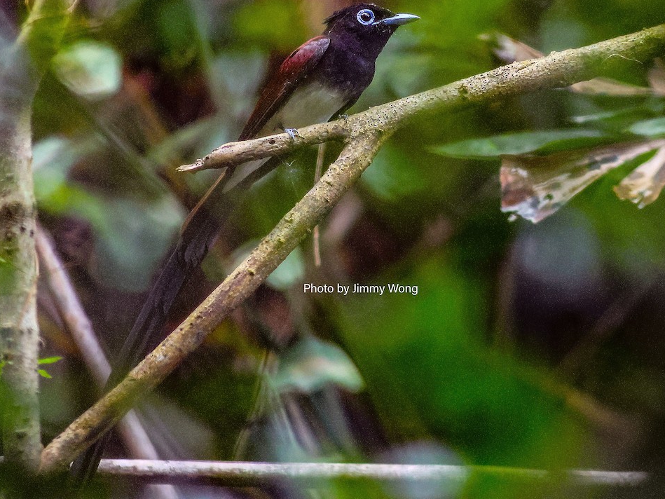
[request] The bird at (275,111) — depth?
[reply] 38.1 cm
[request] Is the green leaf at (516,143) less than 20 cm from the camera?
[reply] nope
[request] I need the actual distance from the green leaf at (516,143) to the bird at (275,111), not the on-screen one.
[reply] 12.4 cm
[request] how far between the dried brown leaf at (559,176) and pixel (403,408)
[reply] 14.1 cm
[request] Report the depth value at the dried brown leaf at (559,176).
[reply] 37.3 cm
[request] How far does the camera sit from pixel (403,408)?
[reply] 35.7 cm
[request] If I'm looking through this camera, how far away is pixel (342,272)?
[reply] 36.8 cm
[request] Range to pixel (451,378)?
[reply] 34.9 cm
